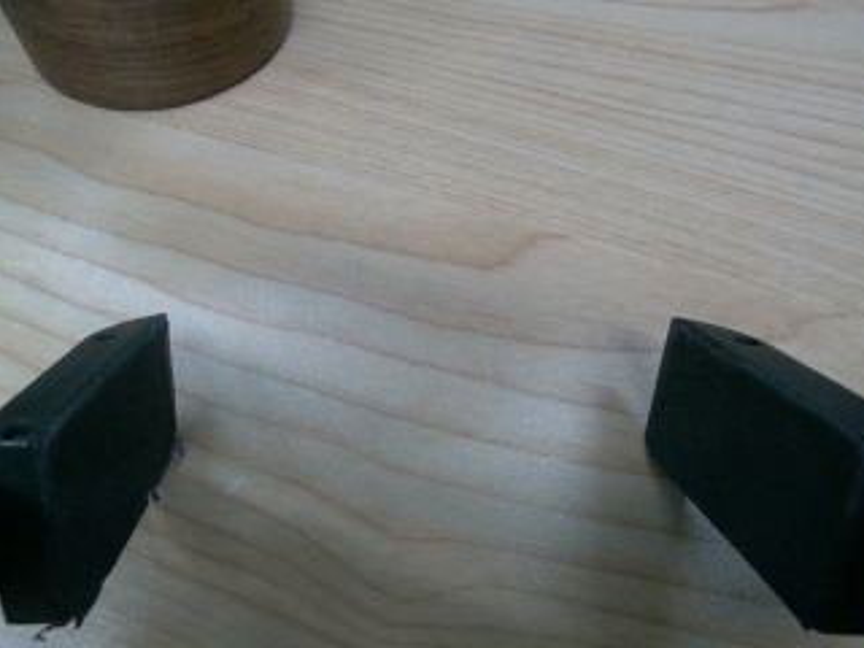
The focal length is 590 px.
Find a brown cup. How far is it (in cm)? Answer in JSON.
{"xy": [133, 55], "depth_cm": 12.3}
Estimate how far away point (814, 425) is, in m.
0.061
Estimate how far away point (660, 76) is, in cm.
14.0
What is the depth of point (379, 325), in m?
0.110
